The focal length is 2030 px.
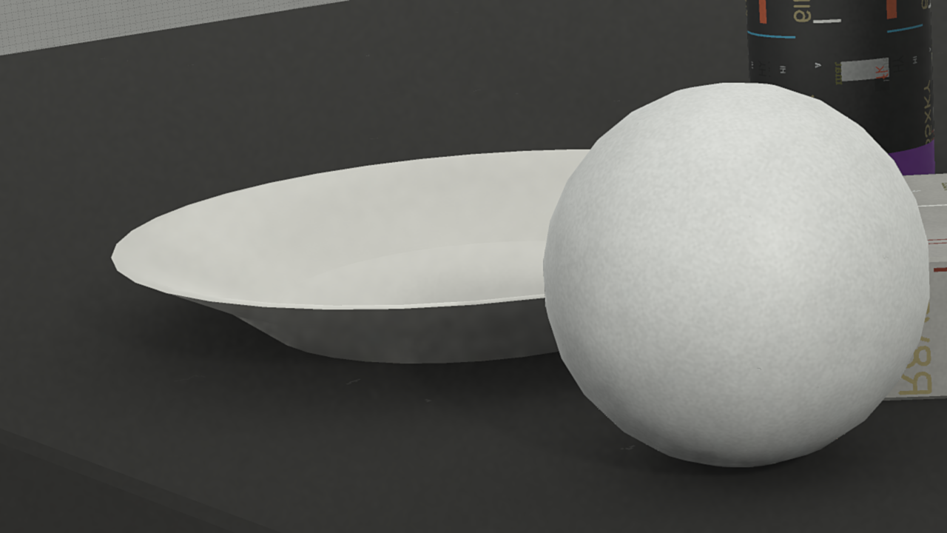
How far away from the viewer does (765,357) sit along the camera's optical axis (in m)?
0.32

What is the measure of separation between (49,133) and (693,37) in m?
0.31

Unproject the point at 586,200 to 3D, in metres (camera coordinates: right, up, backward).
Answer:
(0.019, 0.011, -0.338)

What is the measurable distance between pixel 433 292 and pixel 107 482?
12.2cm

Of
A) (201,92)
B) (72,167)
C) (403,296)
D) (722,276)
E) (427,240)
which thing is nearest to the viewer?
(722,276)

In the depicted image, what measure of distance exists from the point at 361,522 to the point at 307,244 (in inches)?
7.32

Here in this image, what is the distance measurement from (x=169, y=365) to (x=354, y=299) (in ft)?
0.17

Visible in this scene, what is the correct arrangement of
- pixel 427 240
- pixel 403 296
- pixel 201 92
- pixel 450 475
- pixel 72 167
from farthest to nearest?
pixel 201 92
pixel 72 167
pixel 427 240
pixel 403 296
pixel 450 475

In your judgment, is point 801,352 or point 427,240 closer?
point 801,352

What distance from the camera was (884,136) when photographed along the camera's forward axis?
0.55m

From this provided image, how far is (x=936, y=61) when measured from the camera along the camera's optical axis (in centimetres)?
81.1

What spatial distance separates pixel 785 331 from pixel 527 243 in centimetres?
20.8

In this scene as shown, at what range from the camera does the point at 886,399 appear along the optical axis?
38.6 cm

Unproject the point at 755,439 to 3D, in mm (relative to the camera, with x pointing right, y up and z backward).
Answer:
(47, -28, -334)

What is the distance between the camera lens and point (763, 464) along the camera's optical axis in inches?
13.67

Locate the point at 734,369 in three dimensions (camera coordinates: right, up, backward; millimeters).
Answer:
(42, -16, -324)

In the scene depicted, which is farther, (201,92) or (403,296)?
(201,92)

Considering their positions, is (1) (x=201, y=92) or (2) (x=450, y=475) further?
(1) (x=201, y=92)

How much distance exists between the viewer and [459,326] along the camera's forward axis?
16.34 inches

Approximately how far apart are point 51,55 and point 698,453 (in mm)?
804

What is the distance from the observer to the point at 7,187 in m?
0.69

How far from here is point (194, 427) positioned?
405 mm

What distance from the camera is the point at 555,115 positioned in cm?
75.2
